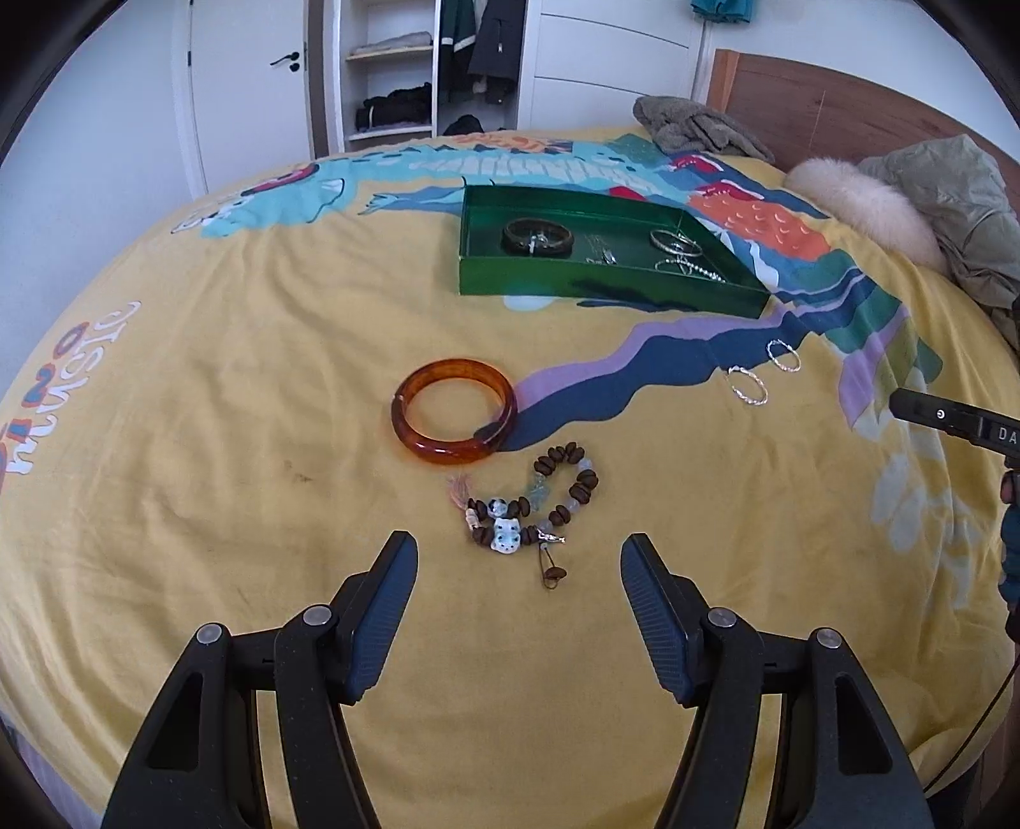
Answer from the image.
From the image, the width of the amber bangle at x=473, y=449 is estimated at 74 mm.
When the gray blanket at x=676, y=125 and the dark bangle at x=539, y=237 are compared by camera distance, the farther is the gray blanket.
